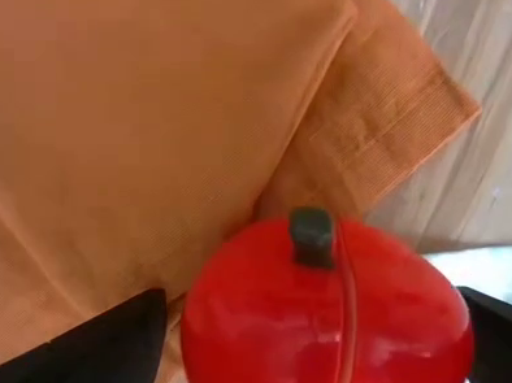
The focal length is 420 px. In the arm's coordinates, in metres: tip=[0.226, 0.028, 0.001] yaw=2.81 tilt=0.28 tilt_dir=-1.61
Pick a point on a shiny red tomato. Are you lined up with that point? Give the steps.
Shiny red tomato: pixel (325, 339)
Going straight down, the gripper lands at: (313, 305)
Offset right in the picture ≈ 0.001 m
Offset up in the picture ≈ 0.003 m
Picture right, in the arm's axes = (cos(yaw), sin(yaw)) = (cos(2.81), sin(2.81)) = (-0.946, 0.326)
Picture up, in the arm's axes = (-sin(yaw), cos(yaw)) = (-0.326, -0.946)
Move = offset right · picture right + offset up · picture up = 0.001 · (-0.946, 0.326) + 0.003 · (-0.326, -0.946) = (-0.002, -0.003) m
New position = tip + move = (0.226, 0.028) + (-0.002, -0.003) = (0.224, 0.025) m
Length of the move = √((-0.002)² + (-0.003)²) = 0.004 m
Lined up (within 0.02 m)? 0.004 < 0.02, so yes
